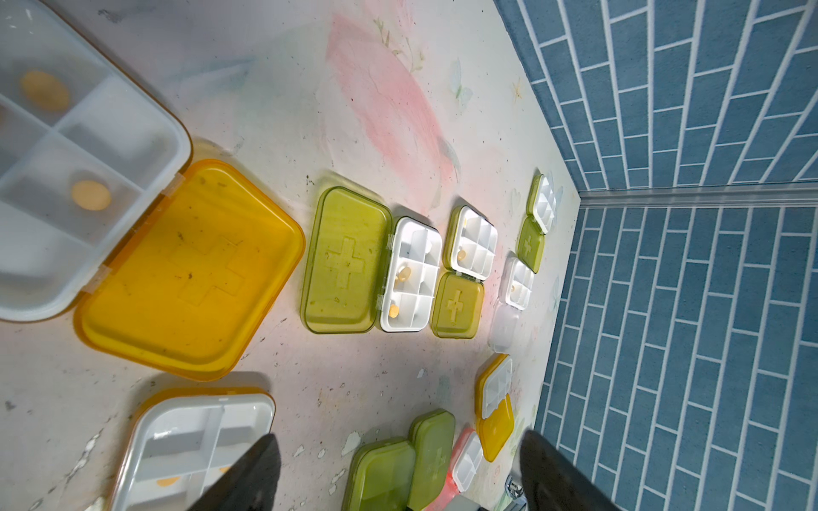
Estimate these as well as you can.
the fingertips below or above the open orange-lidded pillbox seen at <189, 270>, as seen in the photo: Below.
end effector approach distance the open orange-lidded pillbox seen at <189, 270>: 73 mm.
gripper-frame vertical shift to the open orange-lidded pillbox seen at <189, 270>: Up by 22 mm.
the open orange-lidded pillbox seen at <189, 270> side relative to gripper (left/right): Left.
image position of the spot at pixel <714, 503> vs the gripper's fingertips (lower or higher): Lower.
